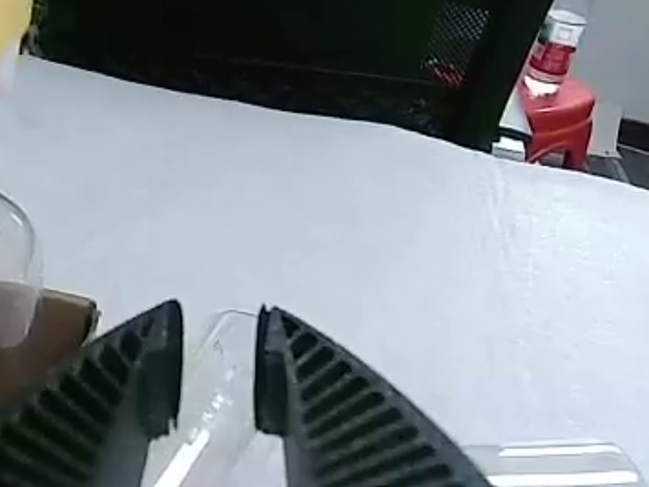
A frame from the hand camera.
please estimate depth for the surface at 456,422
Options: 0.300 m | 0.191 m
0.300 m
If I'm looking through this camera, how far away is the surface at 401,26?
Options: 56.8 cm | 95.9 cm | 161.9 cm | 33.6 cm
56.8 cm
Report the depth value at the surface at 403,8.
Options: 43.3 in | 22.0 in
22.0 in
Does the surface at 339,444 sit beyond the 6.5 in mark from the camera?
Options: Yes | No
No
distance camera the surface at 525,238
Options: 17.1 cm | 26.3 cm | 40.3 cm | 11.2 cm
40.3 cm
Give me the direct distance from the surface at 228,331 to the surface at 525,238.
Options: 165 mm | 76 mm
165 mm
